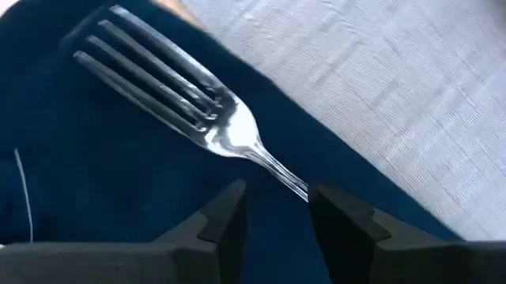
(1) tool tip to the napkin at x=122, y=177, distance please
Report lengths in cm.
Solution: 7.0cm
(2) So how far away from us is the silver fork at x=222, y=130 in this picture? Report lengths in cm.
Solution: 11.7cm
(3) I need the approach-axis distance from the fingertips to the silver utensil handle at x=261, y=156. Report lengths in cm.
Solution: 1.4cm
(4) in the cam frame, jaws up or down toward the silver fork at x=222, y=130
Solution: up
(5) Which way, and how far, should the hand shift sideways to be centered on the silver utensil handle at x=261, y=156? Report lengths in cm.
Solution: left 0.7cm
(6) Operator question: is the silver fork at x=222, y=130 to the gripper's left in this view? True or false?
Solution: true
